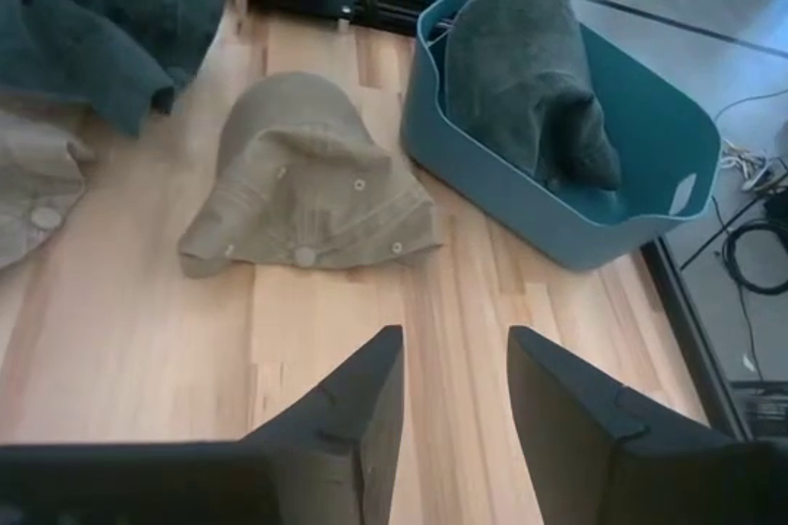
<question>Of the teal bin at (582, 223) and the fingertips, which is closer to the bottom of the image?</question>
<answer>the fingertips</answer>
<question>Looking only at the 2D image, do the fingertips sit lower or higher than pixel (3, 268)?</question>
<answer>lower</answer>
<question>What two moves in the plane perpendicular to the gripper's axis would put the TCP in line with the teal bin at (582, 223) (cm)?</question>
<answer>right 13; down 5</answer>
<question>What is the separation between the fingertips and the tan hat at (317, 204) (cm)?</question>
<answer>26</answer>
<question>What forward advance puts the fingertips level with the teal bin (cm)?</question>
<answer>29</answer>
